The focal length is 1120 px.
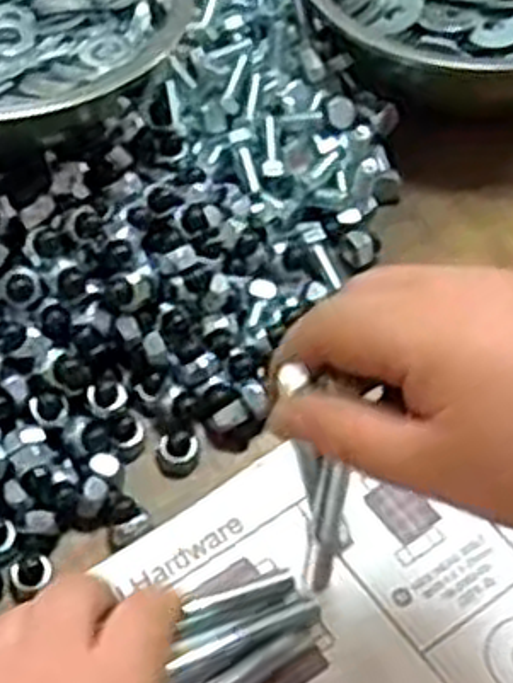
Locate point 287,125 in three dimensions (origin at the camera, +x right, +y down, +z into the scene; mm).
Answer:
(15, -107, 551)

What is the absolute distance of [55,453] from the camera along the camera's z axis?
0.442 metres

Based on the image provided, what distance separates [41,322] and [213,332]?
0.243ft

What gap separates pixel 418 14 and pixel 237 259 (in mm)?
166

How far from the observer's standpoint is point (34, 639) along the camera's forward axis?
34.7 cm

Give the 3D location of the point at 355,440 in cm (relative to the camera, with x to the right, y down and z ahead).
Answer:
(2.6, 2.6, 30.4)

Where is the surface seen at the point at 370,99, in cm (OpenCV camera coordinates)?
(5.9, -12.7, 59.0)

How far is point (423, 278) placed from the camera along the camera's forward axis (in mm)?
305

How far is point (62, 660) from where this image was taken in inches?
13.40

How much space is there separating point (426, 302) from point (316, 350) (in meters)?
0.036

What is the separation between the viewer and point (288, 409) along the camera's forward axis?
1.030 feet

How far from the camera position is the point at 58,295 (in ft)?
1.496

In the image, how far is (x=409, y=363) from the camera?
294 mm

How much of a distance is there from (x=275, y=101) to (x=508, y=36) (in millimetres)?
118

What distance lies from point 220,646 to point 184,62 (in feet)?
0.947

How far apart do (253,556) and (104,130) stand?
0.202 m

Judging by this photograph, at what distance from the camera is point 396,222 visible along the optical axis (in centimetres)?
55.5

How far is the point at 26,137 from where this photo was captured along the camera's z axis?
468 millimetres
